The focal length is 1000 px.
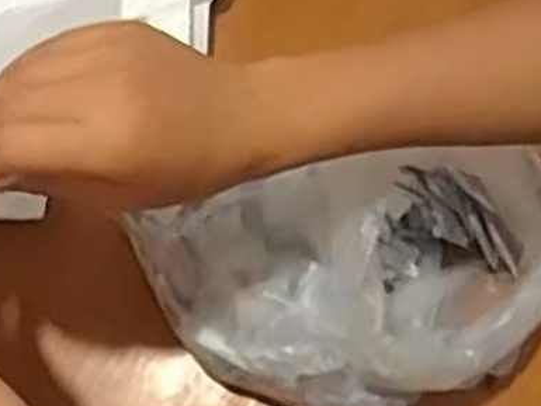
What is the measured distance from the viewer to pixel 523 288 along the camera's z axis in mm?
542

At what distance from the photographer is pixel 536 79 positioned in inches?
15.68

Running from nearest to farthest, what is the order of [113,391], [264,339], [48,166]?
[48,166] → [264,339] → [113,391]

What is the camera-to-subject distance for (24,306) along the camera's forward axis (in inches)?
23.43

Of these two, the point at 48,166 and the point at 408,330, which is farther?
the point at 408,330

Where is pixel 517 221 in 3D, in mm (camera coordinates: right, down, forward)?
(135, 10, 549)

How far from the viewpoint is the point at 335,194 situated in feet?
1.716

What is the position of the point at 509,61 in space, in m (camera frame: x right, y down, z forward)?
(0.095, -0.056, 0.395)

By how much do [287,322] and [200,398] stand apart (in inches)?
3.48

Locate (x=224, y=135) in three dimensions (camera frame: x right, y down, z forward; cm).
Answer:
(-1.8, -2.7, 39.7)

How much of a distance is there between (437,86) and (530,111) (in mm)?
40

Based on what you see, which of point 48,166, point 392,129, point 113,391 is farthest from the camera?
point 113,391

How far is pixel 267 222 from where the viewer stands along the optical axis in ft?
1.691

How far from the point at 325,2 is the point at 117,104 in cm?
37.2

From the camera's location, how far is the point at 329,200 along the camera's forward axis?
52.2 centimetres

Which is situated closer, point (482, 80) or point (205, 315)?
point (482, 80)

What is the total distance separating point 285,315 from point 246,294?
0.076 ft

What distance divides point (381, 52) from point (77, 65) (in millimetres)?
121

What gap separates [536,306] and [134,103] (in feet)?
0.880

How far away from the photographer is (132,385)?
1.844 ft

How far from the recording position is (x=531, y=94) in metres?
0.402

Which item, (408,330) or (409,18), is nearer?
(408,330)

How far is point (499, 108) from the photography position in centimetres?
40.7
